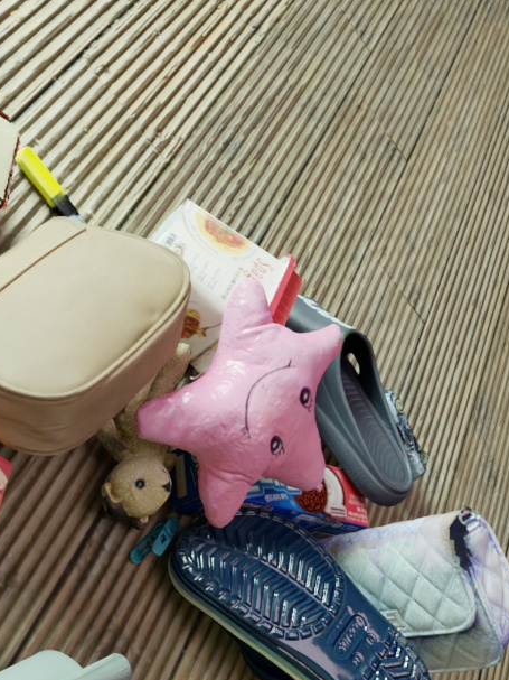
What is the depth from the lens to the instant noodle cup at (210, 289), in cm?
88.9
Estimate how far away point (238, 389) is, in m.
0.78
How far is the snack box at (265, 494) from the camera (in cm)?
91.3
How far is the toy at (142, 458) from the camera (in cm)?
81.4
